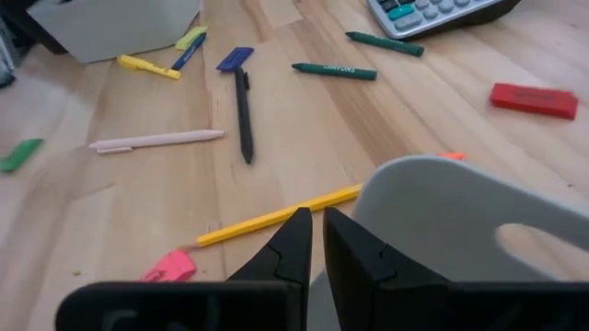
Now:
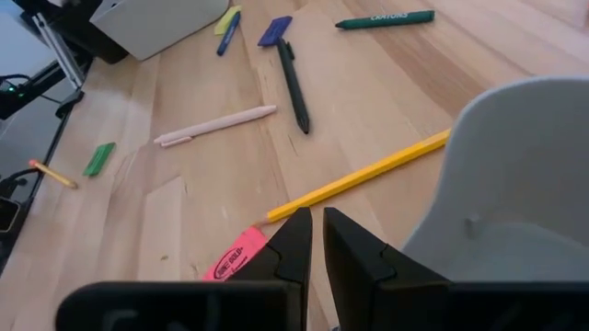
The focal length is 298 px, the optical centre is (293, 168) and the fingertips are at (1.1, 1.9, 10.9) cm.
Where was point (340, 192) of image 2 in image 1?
[273, 224]
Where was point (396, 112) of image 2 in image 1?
[332, 156]
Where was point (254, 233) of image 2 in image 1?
[181, 257]
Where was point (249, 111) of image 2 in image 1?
[197, 132]
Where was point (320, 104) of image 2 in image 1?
[266, 137]
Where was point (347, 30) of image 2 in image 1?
[302, 72]
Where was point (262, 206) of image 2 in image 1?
[191, 230]
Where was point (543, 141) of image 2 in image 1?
[430, 206]
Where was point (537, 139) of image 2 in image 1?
[426, 204]
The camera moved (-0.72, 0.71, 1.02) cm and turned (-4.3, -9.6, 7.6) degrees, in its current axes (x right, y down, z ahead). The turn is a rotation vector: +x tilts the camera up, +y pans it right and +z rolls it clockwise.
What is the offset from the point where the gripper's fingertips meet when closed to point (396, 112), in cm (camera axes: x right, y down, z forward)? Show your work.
In image 1: (332, 156)
Lens distortion: small
Without the rotation = (332, 156) rotated by (4.3, 9.6, -7.6) degrees = (381, 124)
Shift in x = 381 − 396 = -15 px
Pixels from centre = 381 − 293 = 88 px
Depth = (focal length × move right − pixels from centre × move ahead) ÷ shift = (298 × (-0.72) − 88 × 1.02) ÷ (-15) = (-214.56 − 89.76) ÷ (-15) = -304.32 ÷ (-15) = 20.3 cm
Right of the camera = (x − centre x) × depth ÷ focal length = (396 − 293) × 20.3 ÷ 298 = 7.0 cm
Down from the camera = (y − centre y) × depth ÷ focal length = (112 − 168) × 20.3 ÷ 298 = -3.8 cm
Offset = (right, down, depth) − fingertips = (7.0, -3.8, 20.3) − (1.1, 1.9, 10.9) = (5.9, -5.7, 9.4) cm
Between the fingers? no
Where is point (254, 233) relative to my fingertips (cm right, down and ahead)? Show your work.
In image 1: (181, 257)
Lens distortion: small
Without the rotation = (181, 257) rotated by (4.3, 9.6, -7.6) degrees = (247, 240)
Shift in x = 247 − 254 = -7 px, too small to triangulate
Depth ≈ 19.5 cm
Right of the camera = (x − centre x) × depth ÷ focal length = (254 − 293) × 19.5 ÷ 298 = -2.6 cm
Down from the camera = (y − centre y) × depth ÷ focal length = (233 − 168) × 19.5 ÷ 298 = 4.3 cm
Offset = (right, down, depth) − fingertips = (-2.6, 4.3, 19.5) − (1.1, 1.9, 10.9) = (-3.7, 2.4, 8.6) cm
Between the fingers? no
